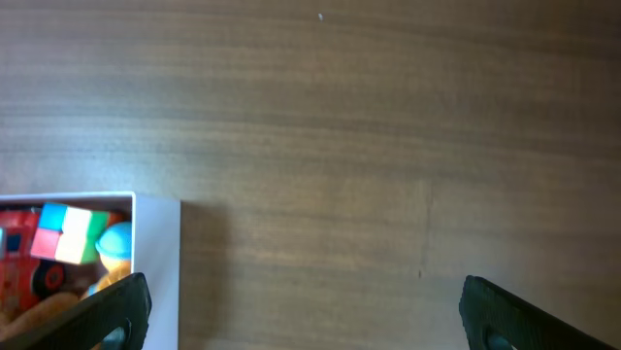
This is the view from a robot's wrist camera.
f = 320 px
What depth does the camera see pixel <560, 43> at? I need it in centimetres. A rough figure will do. Spell it out.
thirty-seven centimetres
Compare the depth of pixel <518, 234> and pixel <99, 326>; which is closer to the camera?
pixel <99, 326>
How far back from the lens is pixel <564, 137>? I need it in centimetres. A rough figure will do. Spell it out.
thirty-five centimetres
Quick one: depth of pixel <213, 334>? I need it in centimetres. A rough figure will do. Spell it out.
thirty-two centimetres
does pixel <296, 209> exceed 70 centimetres in distance from the camera
no
How far do you reckon pixel <395, 53> is from pixel <560, 43>? I need it in centimetres. A rough figure will do. Spell it out.
twenty centimetres
Depth to pixel <395, 53>, please. I need it in centimetres. A rough figure will do. Spell it out.
thirty-seven centimetres
